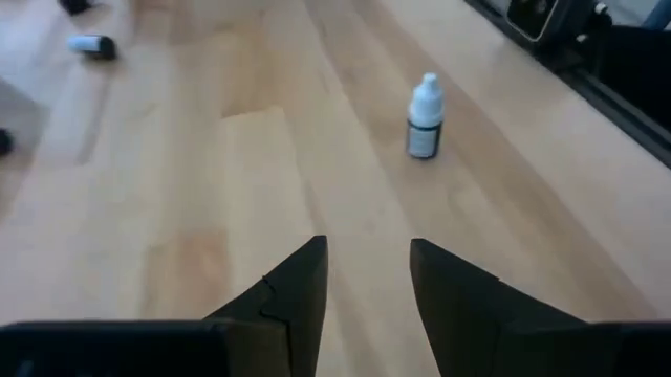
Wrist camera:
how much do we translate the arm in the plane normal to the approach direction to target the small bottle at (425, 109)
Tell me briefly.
34 millimeters right and 36 millimeters up, then it's aligned.
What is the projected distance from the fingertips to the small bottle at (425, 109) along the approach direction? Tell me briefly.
Roughly 81 millimeters ahead of the tips.
